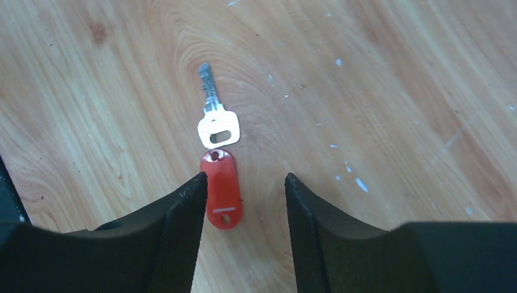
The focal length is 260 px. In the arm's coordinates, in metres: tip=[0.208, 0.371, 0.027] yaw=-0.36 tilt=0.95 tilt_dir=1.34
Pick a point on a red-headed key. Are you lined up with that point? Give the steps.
Red-headed key: pixel (217, 166)
Going straight down, the gripper lands at: (248, 178)
Error right in the picture ≈ -0.018 m
Error up in the picture ≈ 0.007 m
Picture right, in the arm's axes = (cos(yaw), sin(yaw)) = (cos(-0.36), sin(-0.36)) = (0.936, -0.352)
Picture up, in the arm's axes = (-sin(yaw), cos(yaw)) = (0.352, 0.936)
Move = error right · picture right + error up · picture up = -0.018 · (0.936, -0.352) + 0.007 · (0.352, 0.936) = (-0.014, 0.013) m
Target = tip + move = (0.208, 0.371) + (-0.014, 0.013) = (0.194, 0.384) m
Length of the move = √((-0.014)² + 0.013²) = 0.019 m
Lined up (within 0.02 m)? 0.019 < 0.02, so yes
